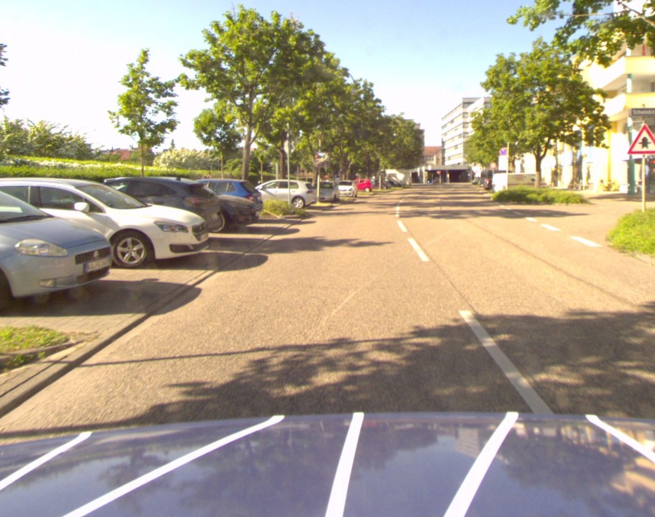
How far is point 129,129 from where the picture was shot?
19.3m

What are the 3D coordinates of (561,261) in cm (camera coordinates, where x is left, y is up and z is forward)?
(-443, -5, 841)

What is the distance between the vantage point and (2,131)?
39.0 m

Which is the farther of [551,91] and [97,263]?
[551,91]

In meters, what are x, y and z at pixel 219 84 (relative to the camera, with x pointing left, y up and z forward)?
(3.80, 6.17, 15.63)

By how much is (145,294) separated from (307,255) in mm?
3784

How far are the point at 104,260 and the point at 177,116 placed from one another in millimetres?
15052

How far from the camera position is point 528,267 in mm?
7881

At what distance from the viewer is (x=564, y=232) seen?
12.6 metres

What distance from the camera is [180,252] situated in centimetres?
814

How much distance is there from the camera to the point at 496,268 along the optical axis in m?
7.79

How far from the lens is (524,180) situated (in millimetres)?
30938

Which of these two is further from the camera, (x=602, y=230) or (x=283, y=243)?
(x=602, y=230)

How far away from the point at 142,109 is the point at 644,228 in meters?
17.8

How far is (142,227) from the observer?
26.0ft

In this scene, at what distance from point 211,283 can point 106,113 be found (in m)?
14.2

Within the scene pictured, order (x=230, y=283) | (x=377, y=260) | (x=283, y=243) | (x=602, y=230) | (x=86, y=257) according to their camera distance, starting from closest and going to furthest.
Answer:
(x=86, y=257), (x=230, y=283), (x=377, y=260), (x=283, y=243), (x=602, y=230)

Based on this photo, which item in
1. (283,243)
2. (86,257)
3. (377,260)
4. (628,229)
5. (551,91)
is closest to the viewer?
(86,257)

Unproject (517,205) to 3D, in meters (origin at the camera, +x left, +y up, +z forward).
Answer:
(-10.56, 2.94, 24.27)

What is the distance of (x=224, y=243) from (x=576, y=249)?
8.40 m

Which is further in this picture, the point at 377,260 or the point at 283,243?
the point at 283,243

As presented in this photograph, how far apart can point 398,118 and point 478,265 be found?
4958 centimetres

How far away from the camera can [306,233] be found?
1380 centimetres
